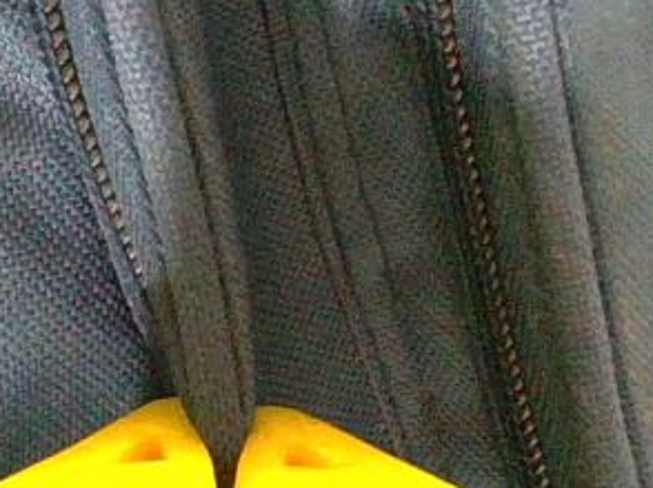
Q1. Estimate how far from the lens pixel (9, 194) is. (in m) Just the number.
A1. 0.086

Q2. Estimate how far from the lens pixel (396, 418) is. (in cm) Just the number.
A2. 10.4

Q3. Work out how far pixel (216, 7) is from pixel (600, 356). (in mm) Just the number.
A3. 57

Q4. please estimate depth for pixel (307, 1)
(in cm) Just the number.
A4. 9.4

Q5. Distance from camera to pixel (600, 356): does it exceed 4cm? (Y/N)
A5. Y

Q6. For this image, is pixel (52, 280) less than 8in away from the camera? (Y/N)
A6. Y

